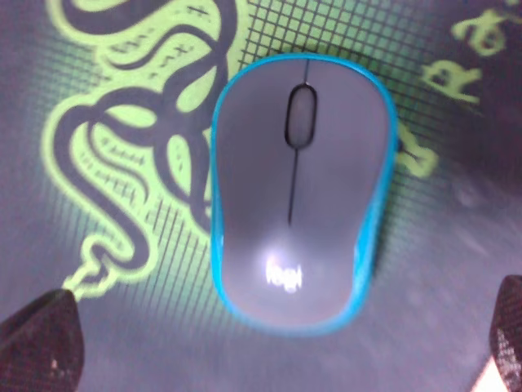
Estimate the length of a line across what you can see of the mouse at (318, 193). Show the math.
Physical size: about 5.4 cm
Edges: (212, 193), (386, 194)
Size in the image = sqrt((386 - 212)^2 + (194 - 193)^2) = 174 px
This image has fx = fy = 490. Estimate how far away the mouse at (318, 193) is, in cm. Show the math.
Distance = focal length * physical size / size in the image = 490 * 5.4 / 174 = 15.2 cm
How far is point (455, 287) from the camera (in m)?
0.182
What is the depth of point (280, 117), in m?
0.148
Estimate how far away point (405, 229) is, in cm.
17.8
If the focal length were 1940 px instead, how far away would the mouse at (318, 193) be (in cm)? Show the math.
Distance = focal length * physical size / size in the image = 1940 * 5.4 / 174 = 60.2 cm
